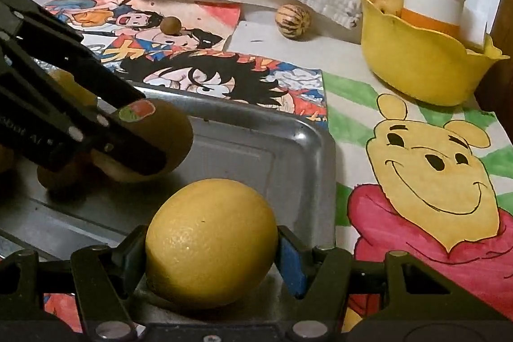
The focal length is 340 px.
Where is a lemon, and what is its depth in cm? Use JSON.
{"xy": [212, 240], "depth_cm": 11.2}
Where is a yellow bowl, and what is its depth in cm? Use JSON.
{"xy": [426, 64], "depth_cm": 30.4}
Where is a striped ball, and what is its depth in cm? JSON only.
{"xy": [292, 17], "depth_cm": 44.9}
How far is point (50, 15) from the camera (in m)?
0.191
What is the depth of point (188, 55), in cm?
39.4
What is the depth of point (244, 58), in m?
0.391
